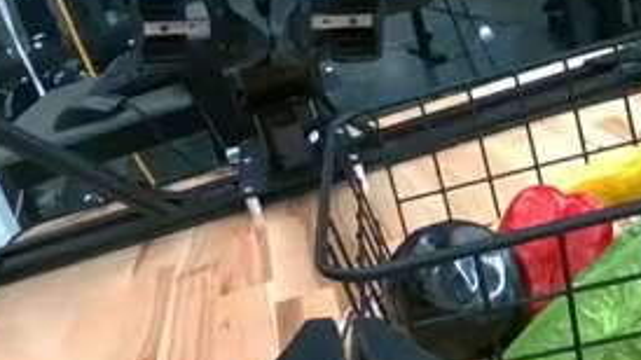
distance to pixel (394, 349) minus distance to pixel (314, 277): -19.0 inches
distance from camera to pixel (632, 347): 11.5 inches
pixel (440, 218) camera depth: 24.1 inches
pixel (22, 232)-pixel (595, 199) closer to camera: pixel (595, 199)
